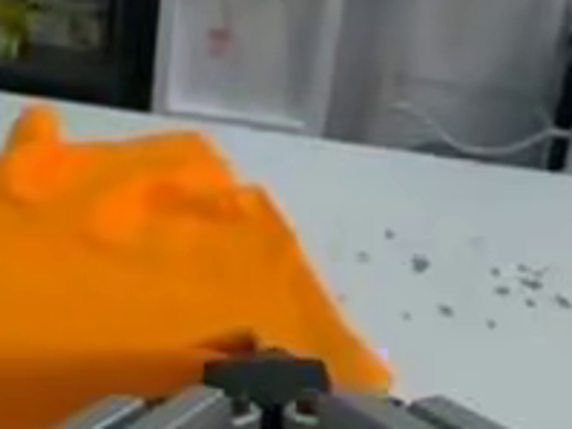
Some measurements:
Check which of point column 30, row 30 and point column 162, row 44 is farther from the camera. -> point column 30, row 30
Do you have the orange fabric there in sight? (Y/N) -> Y
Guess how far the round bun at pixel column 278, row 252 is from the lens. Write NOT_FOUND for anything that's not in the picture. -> NOT_FOUND
